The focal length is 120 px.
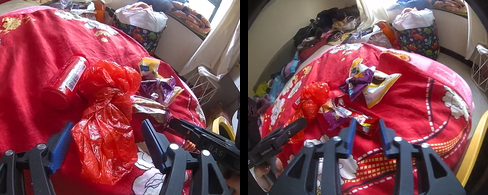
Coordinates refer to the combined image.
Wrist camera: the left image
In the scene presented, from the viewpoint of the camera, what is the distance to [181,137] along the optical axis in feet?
0.61

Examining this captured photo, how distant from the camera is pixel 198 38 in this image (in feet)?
3.39

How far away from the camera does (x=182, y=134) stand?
0.16 metres

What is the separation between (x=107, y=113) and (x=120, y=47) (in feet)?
0.67

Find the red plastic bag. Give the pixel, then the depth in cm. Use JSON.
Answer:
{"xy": [107, 126], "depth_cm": 10.5}

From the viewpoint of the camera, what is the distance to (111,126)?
0.11m

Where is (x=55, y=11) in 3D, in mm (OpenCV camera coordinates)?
(-236, -334, 323)

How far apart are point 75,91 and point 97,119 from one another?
0.04 m

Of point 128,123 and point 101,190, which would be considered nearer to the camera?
point 101,190

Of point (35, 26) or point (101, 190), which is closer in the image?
point (101, 190)

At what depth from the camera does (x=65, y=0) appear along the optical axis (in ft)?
2.98

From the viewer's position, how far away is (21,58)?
137 millimetres

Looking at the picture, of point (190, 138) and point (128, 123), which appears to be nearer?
point (128, 123)

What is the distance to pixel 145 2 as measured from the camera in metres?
1.04

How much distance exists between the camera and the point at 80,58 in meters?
0.16

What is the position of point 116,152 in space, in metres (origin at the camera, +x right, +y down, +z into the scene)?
(-0.002, 0.047, 0.095)

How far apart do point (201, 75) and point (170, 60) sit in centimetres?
48.0

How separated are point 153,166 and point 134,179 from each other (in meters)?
0.03
